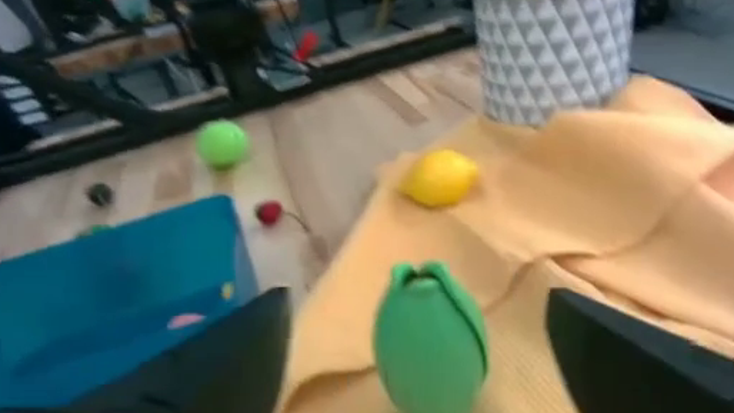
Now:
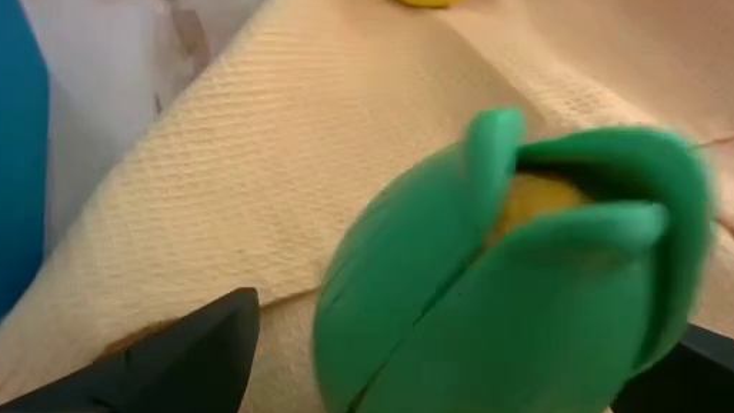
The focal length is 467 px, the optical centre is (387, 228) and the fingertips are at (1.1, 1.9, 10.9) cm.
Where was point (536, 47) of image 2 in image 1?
[504, 218]
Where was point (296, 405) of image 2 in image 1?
[382, 407]
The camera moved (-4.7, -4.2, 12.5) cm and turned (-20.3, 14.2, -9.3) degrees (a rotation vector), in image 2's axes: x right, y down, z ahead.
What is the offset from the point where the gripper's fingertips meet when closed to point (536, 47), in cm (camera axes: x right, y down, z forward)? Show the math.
Match in image 1: (504, 218)
Lens distortion: small
With the camera's turn undone = (504, 218) rotated by (20.3, -14.2, 9.3) degrees = (403, 58)
Shift in x = 403 - 536 = -133 px
Pixels from centre = 403 - 387 = 16 px
Depth = (focal length × move right - pixels from centre × move ahead) / shift = (467 × (-4.7) - 16 × 12.5) / (-133) = (-2194.9 - 200) / (-133) = -2394.9 / (-133) = 18.0 cm
Right of the camera = (x - centre x) × depth / focal length = (536 - 387) × 18.0 / 467 = 5.7 cm
Down from the camera = (y - centre y) × depth / focal length = (47 - 228) × 18.0 / 467 = -7.0 cm
From the fingertips = (right, down, depth) - fingertips = (5.7, -7.0, 18.0) - (1.1, 1.9, 10.9) = (4.6, -8.9, 7.1) cm
Between the fingers? no
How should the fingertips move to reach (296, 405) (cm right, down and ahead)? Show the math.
Match in image 1: (382, 407)
Lens distortion: small
With the camera's turn undone = (382, 407) rotated by (20.3, -14.2, 9.3) degrees = (252, 224)
Shift in y = 224 - 405 = -181 px
Pixels from centre = 224 - 228 = -4 px
Depth = (focal length × move down - pixels from centre × move ahead) / shift = (467 × (-4.2) - (-4) × 12.5) / (-181) = (-1961.4 - (-50)) / (-181) = -1911.4 / (-181) = 10.6 cm
Right of the camera = (x - centre x) × depth / focal length = (296 - 387) × 10.6 / 467 = -2.1 cm
Down from the camera = (y - centre y) × depth / focal length = (405 - 228) × 10.6 / 467 = 4.0 cm
From the fingertips = (right, down, depth) - fingertips = (-2.1, 4.0, 10.6) - (1.1, 1.9, 10.9) = (-3.2, 2.1, -0.3) cm
Between the fingers? no
